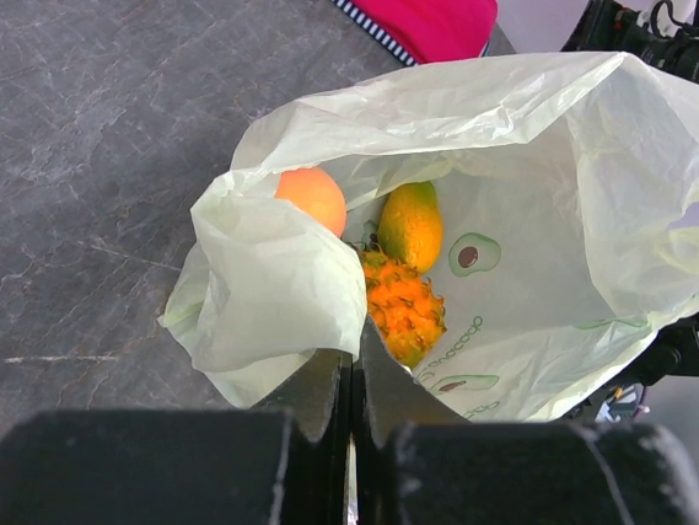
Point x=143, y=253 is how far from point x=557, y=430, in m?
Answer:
Estimated: 0.39 m.
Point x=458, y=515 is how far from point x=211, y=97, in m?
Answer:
Estimated: 0.47 m.
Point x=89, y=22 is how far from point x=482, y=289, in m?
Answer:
Estimated: 0.41 m.
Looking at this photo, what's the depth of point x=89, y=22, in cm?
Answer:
41 cm or so.
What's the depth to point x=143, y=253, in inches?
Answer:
Estimated at 15 in.
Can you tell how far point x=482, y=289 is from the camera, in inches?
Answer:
Looks like 17 in.
